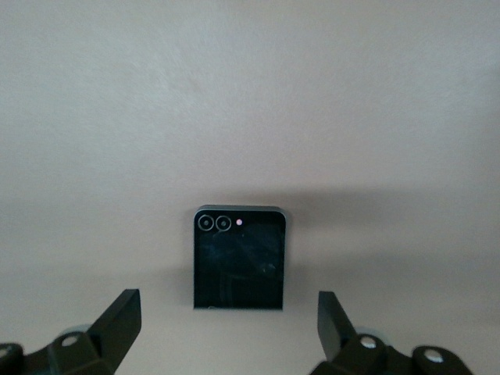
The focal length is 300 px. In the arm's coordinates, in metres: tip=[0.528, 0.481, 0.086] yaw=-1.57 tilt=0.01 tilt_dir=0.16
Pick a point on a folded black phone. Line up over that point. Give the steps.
Folded black phone: at (238, 258)
Going straight down, the gripper lands at: (237, 253)
Gap right in the image: about 0.001 m
Gap up in the image: about -0.004 m
Image right, in the arm's axes = (cos(yaw), sin(yaw)) = (cos(-1.57), sin(-1.57)) = (0.001, -1.000)
Image up, in the arm's axes = (-sin(yaw), cos(yaw)) = (1.000, 0.001)
Move = gap right * image right + gap up * image up = 0.001 * (0.001, -1.000) + (-0.004) * (1.000, 0.001) = (-0.004, -0.001) m
Target = tip + move = (0.528, 0.481) + (-0.004, -0.001) = (0.524, 0.480) m
Distance to move = sqrt((-0.004)^2 + (-0.001)^2) = 0.004 m
Already lined up (within 0.02 m)? 0.004 < 0.02, so yes
